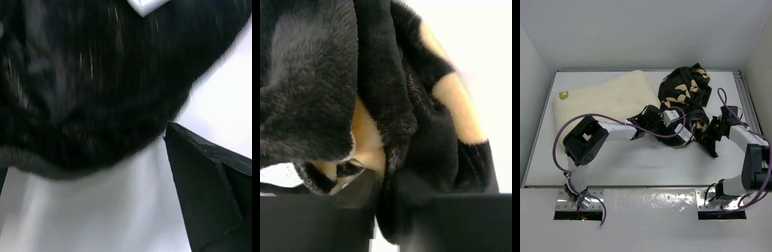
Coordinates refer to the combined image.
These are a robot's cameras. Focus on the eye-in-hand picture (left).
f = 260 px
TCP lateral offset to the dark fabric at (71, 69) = left by 6 mm
